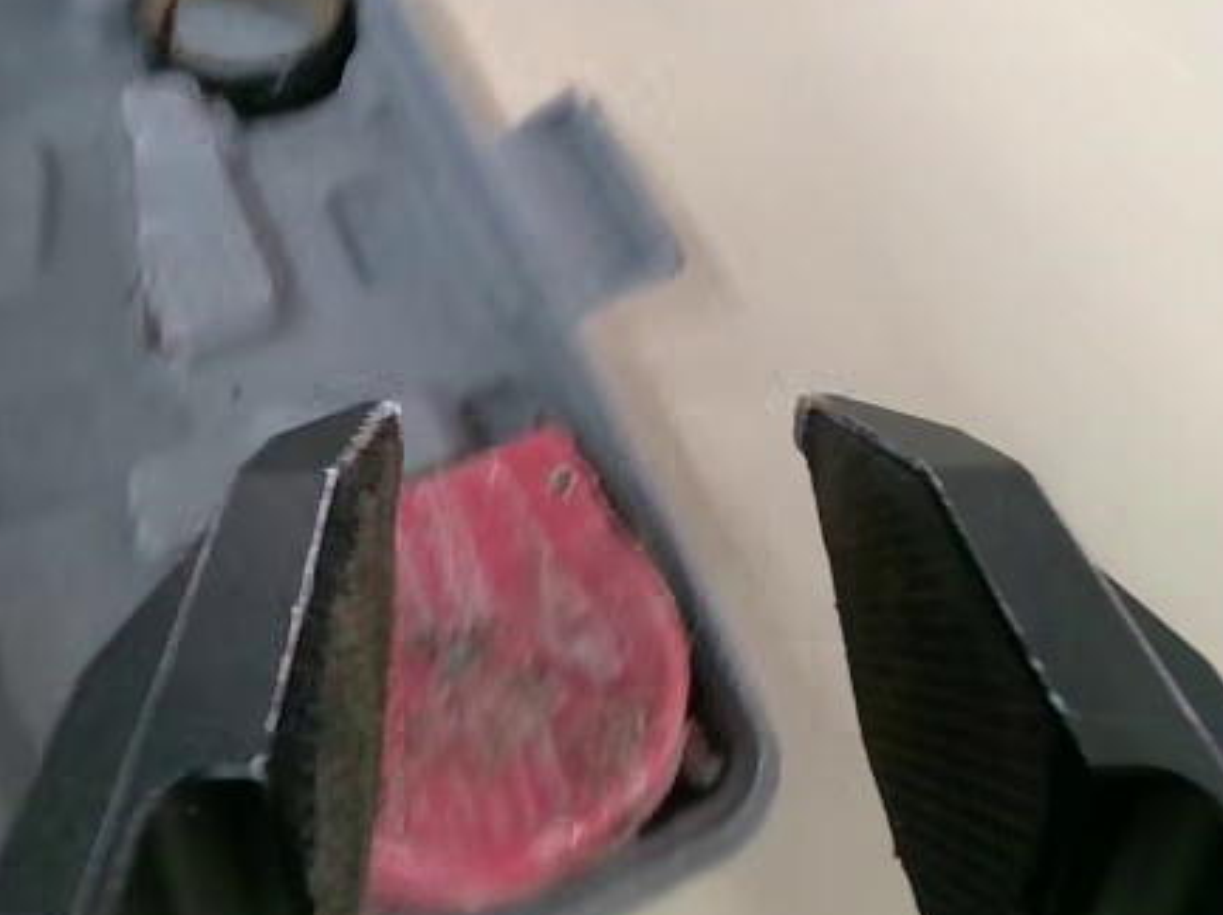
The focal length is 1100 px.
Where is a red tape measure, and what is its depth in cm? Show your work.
Pixel: (509, 667)
Edges: (520, 900), (559, 433)
Size in pixels = √((559 − 520)² + (900 − 433)²) = 469 px
Actual size ≈ 6.4 cm
Distance = focal length × actual size / size in pixels = 1100 × 6.4 / 469 = 15.0 cm
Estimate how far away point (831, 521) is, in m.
0.095
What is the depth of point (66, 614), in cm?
16.1
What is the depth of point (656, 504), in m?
0.167
